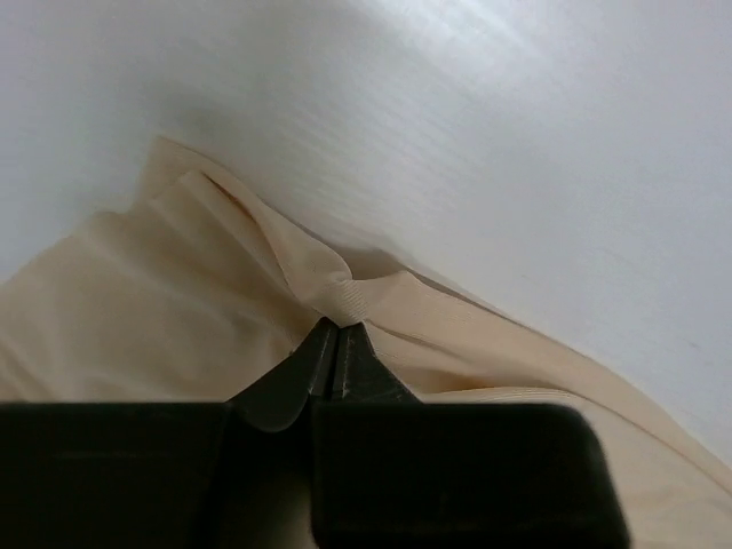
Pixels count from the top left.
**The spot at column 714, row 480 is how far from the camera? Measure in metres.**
Roughly 0.251 metres.

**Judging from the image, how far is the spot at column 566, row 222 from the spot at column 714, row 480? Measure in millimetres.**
I get 205 millimetres.

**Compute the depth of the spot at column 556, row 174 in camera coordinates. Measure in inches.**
Roughly 6.0 inches from the viewpoint.

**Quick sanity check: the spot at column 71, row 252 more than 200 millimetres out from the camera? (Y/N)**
N.

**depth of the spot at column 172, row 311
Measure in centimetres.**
Somewhere near 16.2 centimetres.

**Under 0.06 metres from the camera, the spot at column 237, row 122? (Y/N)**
N.

